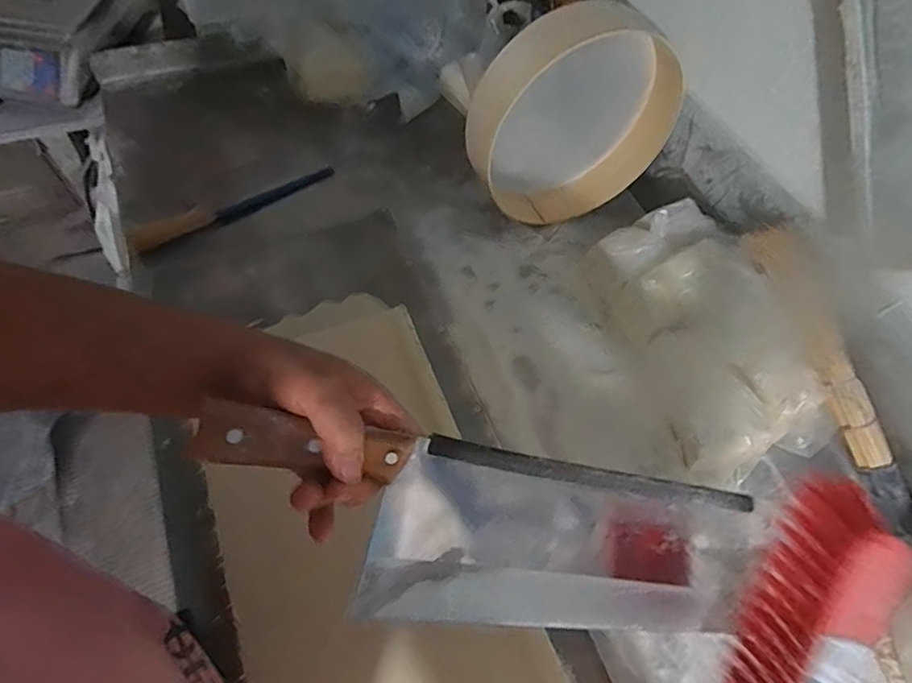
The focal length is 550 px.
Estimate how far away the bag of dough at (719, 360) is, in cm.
71.4
